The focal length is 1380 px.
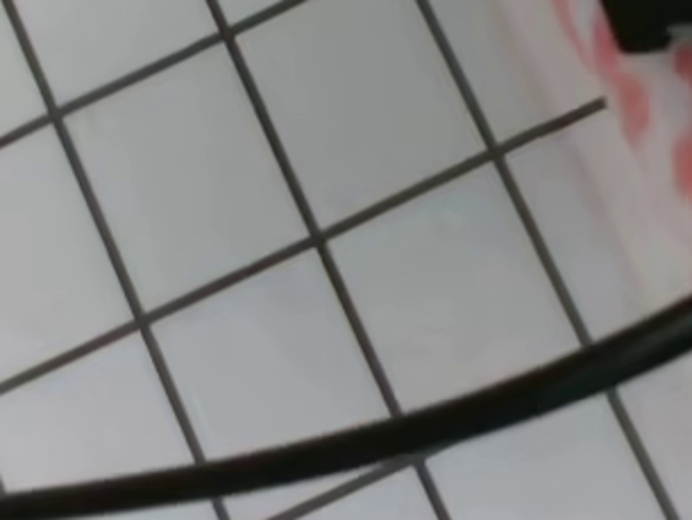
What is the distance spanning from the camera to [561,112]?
0.280 metres

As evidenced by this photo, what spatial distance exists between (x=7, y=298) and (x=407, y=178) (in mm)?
91

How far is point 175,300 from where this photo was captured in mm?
294

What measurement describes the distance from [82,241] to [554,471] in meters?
0.111

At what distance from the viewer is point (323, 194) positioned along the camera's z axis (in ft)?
0.948

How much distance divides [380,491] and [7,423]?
0.271 feet

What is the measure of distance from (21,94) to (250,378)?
80 millimetres

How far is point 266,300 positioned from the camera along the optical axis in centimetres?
29.0

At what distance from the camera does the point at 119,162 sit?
298 millimetres

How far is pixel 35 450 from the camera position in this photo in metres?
0.299

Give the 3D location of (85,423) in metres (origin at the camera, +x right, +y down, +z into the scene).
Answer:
(-0.056, 0.035, 0.297)

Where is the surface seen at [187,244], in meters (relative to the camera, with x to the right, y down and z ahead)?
(-0.034, -0.003, 0.294)

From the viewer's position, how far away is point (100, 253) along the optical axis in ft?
0.977

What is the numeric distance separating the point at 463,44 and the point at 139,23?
2.77 inches

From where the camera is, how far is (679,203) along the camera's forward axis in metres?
0.274

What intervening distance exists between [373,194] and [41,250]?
74 mm

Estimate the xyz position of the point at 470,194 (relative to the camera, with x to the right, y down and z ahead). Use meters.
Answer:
(0.026, -0.014, 0.283)

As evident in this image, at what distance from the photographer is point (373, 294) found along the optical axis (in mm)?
286
